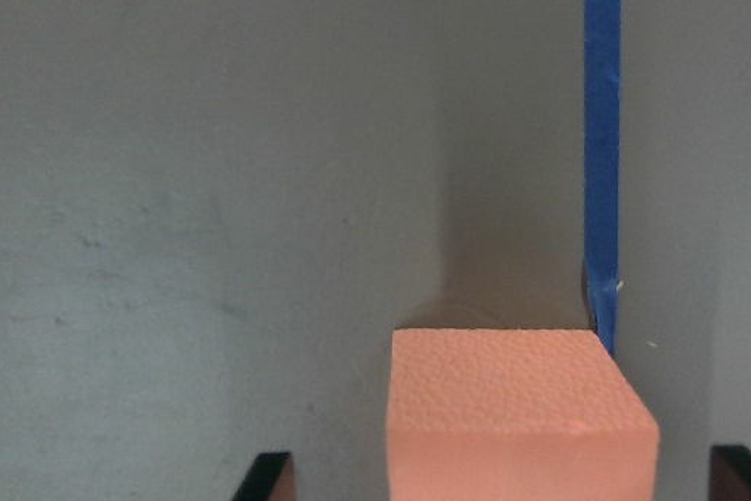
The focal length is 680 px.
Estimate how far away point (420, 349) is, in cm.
18.3
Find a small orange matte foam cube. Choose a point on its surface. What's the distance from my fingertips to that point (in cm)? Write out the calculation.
Where the fingertips would meet: pixel (497, 464), depth ≈ 16.0 cm
Small orange matte foam cube: pixel (523, 440), depth ≈ 14.2 cm
Ahead = object depth − fingertip depth = 14.2 − 16.0 = -1.8 cm
Right of the fingertips ≈ 0.4 cm
Down from the fingertips ≈ -1.2 cm
Distance = √(ahead² + right² + down²) = √((-1.8)² + 0.4² + (-1.2)²) = 2.2 cm
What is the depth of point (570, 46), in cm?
18.4
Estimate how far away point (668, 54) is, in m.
0.186
